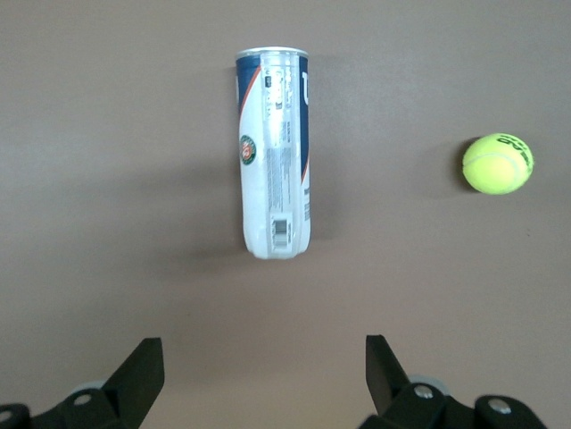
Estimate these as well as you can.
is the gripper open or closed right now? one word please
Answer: open
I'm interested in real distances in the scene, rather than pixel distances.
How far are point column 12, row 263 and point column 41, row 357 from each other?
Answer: Roughly 5.5 inches.
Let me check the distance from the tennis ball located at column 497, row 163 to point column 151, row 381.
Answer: Roughly 14.7 inches.
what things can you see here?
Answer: there's a tennis ball, a white and blue can, and two black gripper fingers on a plain surface.
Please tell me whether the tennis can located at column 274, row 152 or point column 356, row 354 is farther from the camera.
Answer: Point column 356, row 354.
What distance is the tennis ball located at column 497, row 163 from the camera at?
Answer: Roughly 14.1 inches.
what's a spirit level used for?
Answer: it's used to check whether a surface is perfectly horizontal or vertical.
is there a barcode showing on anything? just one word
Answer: yes
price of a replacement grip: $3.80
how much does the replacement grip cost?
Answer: the replacement grip costs $3.80.
